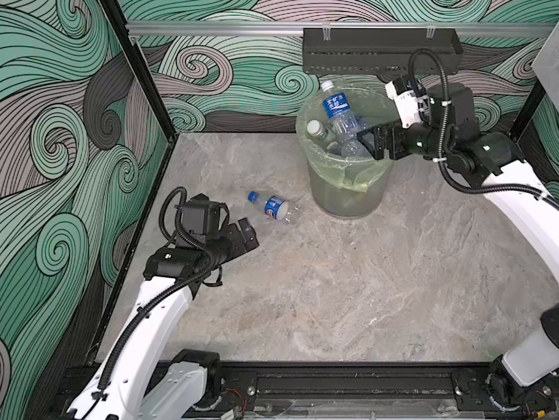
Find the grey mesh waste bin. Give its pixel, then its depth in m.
(335, 198), 0.965 m
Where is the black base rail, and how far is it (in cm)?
(315, 390), 76.5 cm
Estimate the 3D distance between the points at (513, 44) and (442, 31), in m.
0.231
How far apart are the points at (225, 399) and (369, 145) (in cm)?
59.0
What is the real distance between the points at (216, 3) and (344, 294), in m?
0.803
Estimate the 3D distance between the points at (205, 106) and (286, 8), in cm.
43.5
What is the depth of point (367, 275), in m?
0.913
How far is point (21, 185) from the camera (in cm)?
66.9
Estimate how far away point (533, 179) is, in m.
0.501
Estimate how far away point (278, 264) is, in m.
0.945
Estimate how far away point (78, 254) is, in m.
0.827
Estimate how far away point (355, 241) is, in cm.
97.6
